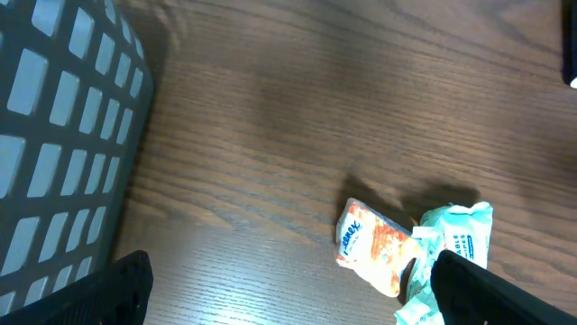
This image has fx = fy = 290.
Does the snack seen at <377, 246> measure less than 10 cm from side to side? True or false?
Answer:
true
